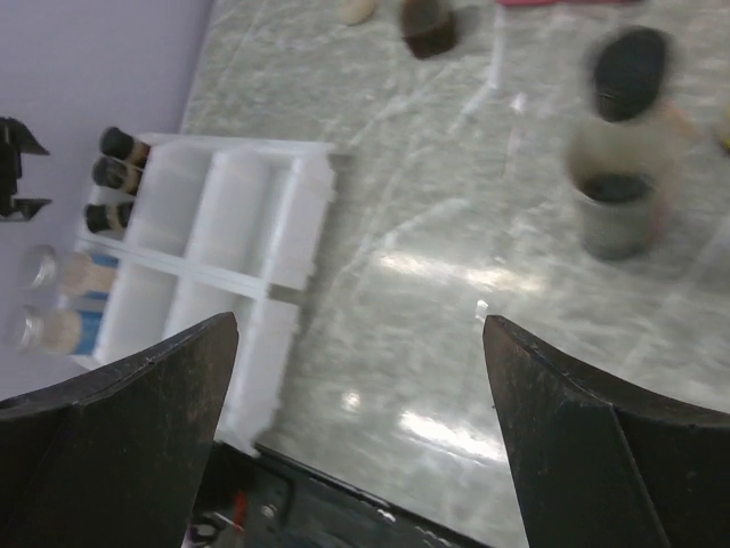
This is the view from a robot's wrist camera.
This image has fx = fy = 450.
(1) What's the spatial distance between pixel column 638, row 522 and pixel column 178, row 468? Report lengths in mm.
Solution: 95 mm
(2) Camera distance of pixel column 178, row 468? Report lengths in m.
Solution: 0.106 m
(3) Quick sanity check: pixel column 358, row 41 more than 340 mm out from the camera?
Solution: yes
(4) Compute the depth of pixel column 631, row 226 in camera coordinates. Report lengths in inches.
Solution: 11.4 in
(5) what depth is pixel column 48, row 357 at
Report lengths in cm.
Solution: 62.7 cm
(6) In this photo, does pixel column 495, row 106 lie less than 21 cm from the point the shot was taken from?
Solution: no
